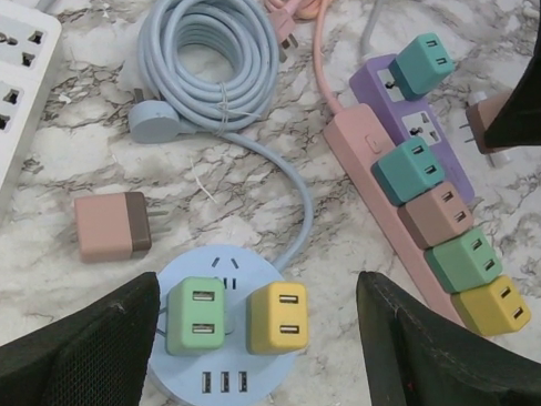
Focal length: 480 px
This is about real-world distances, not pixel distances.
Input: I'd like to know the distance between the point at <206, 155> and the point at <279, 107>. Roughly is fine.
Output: 87 millimetres
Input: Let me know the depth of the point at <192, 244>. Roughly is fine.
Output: 353 millimetres
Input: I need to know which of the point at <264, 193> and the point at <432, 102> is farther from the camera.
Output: the point at <432, 102>
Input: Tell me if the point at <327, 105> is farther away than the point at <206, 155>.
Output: yep
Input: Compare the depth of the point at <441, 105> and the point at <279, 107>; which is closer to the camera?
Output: the point at <279, 107>
